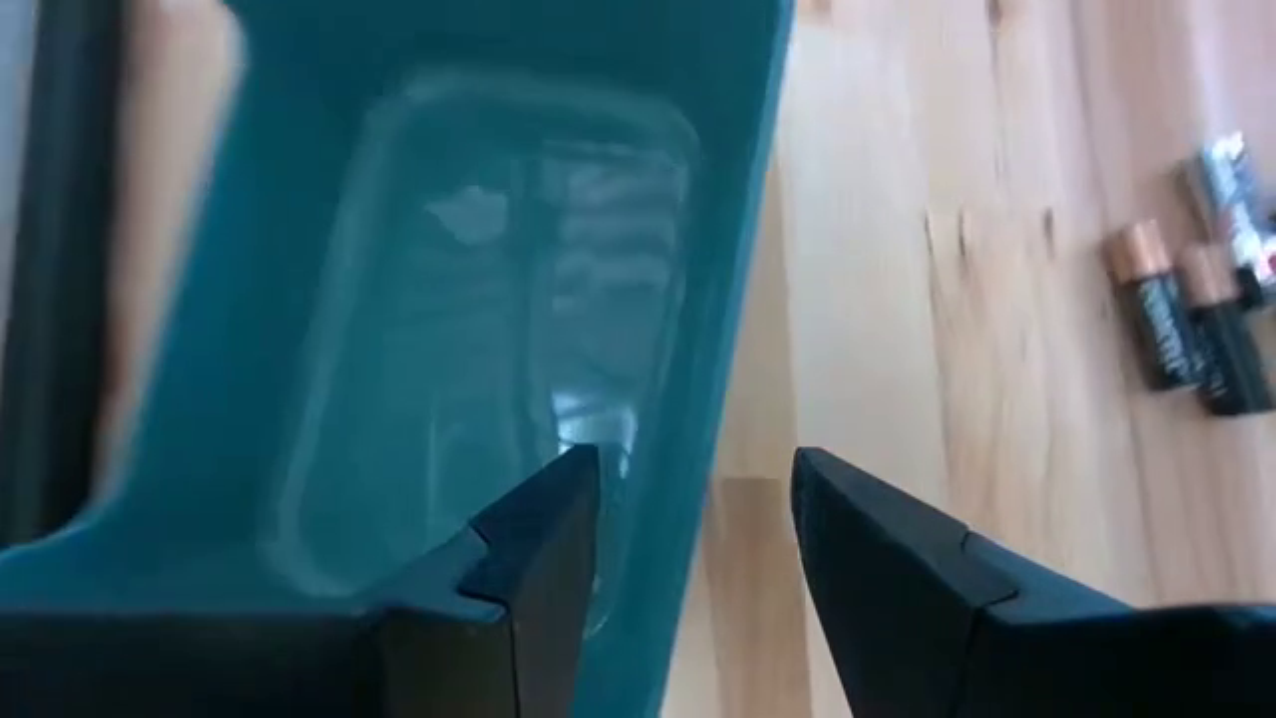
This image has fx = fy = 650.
Q: If a printed copy of the photo were rotated by 180 degrees twice, where would the black-and-copper cylindrical battery at [1141, 266] be, left or right?
A: right
Q: Which thirds line could the black-and-copper cylindrical battery at [1141, 266] reach without crossing the centre of the frame: left or right?
A: right
